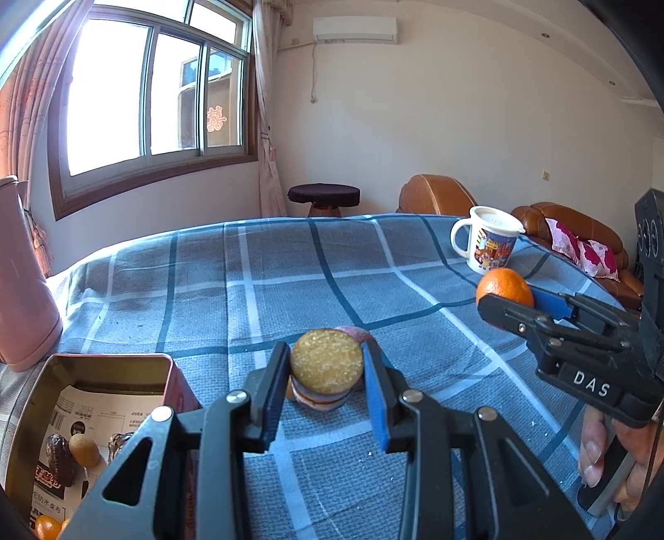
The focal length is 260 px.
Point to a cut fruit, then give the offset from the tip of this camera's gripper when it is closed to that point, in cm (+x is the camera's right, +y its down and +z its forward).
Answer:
[326, 368], offset (0.1, 0.1, -2.5)

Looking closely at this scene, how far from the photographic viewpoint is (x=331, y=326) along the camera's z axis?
25.3 centimetres

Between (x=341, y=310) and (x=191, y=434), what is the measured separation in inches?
9.01

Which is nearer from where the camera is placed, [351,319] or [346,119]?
[351,319]

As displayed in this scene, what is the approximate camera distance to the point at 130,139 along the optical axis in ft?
2.862

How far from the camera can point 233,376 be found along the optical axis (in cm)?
19.2

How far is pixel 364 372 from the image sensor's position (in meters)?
0.105

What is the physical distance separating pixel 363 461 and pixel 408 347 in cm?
12.2

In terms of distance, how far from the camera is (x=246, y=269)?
0.321m

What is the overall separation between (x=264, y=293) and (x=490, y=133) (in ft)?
8.666

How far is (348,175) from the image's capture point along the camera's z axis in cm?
227.9

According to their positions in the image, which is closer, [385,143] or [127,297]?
[127,297]

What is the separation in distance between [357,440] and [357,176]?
242.2 centimetres

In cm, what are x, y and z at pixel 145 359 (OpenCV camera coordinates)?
(-12.8, 5.4, 14.3)

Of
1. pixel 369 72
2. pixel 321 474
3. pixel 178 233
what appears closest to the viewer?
pixel 321 474

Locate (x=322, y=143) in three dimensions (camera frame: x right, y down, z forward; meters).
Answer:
(-0.023, -1.349, 2.172)

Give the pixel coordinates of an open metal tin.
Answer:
(104, 366)

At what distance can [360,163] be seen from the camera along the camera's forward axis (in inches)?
86.63

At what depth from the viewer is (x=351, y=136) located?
2.090 metres
